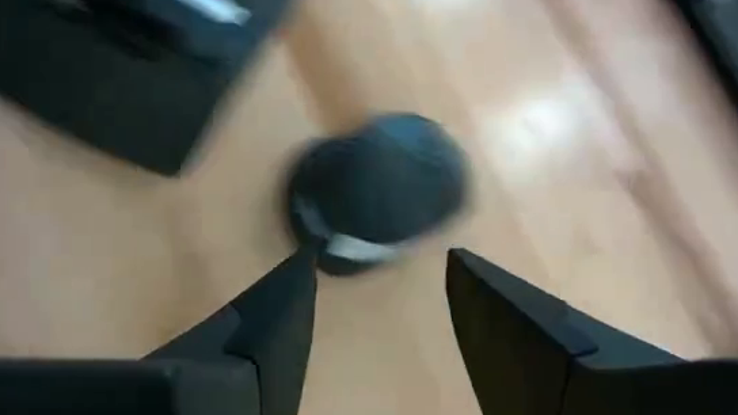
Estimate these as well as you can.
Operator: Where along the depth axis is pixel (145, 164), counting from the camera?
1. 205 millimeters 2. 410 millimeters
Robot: 1
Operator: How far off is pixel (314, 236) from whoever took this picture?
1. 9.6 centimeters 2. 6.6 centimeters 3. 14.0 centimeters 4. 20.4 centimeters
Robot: 4
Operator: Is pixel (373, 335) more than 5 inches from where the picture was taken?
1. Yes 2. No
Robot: 1
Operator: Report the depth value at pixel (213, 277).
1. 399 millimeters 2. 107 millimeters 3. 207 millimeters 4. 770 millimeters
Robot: 3
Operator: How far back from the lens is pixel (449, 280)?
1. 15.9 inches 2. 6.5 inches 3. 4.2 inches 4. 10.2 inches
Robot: 3
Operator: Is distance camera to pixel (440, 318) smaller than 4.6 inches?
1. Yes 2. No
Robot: 2
